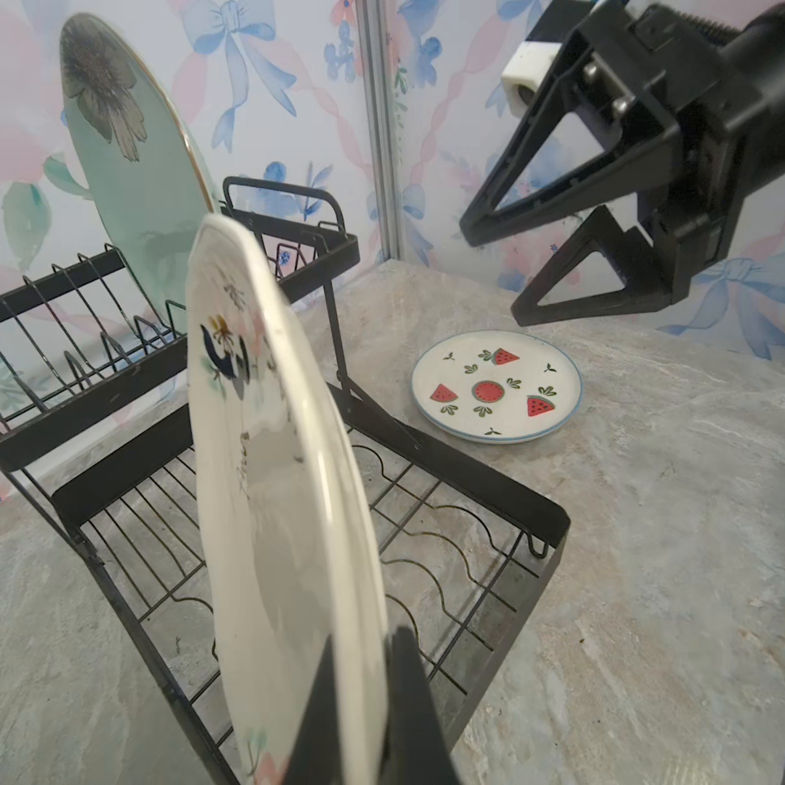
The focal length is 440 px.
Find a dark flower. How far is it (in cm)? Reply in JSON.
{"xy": [98, 77], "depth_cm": 29.1}
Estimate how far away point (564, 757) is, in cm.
29.4
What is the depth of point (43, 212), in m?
0.505
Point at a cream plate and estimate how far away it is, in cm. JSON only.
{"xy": [495, 385], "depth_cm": 56.2}
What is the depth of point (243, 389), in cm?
15.2
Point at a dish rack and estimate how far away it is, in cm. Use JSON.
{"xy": [451, 546], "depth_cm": 41.8}
